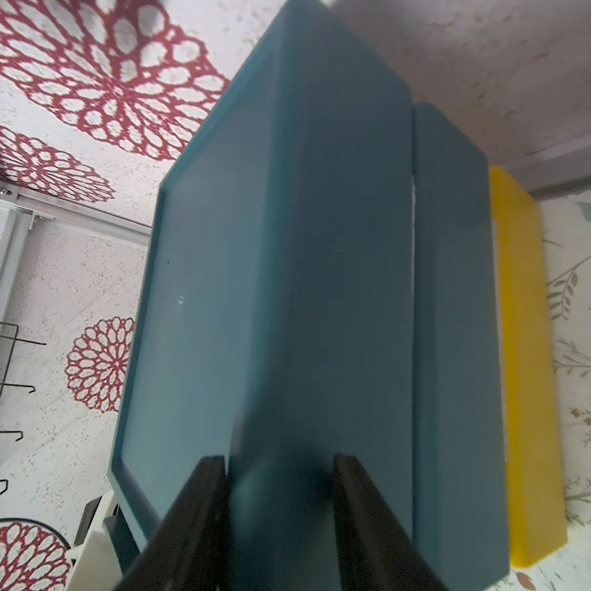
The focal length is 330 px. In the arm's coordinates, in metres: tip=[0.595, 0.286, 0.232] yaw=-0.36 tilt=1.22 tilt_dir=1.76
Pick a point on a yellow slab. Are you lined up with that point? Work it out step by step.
Yellow slab: pixel (525, 358)
Where the gripper would land if lowered straight down: (280, 478)
Gap right in the image ≈ 0.019 m
Gap up in the image ≈ 0.054 m
Image right, in the arm's axes = (cos(yaw), sin(yaw)) = (cos(-0.36), sin(-0.36)) = (0.936, -0.352)
Image up, in the arm's axes = (-sin(yaw), cos(yaw)) = (0.352, 0.936)
Move = gap right × image right + gap up × image up = 0.019 × (0.936, -0.352) + 0.054 × (0.352, 0.936) = (0.037, 0.044) m
New position = tip + move = (0.595, 0.286) + (0.037, 0.044) = (0.632, 0.330) m
Length of the move = √(0.037² + 0.044²) = 0.057 m
Lined up (within 0.02 m)? 0.057 ≥ 0.02, so no
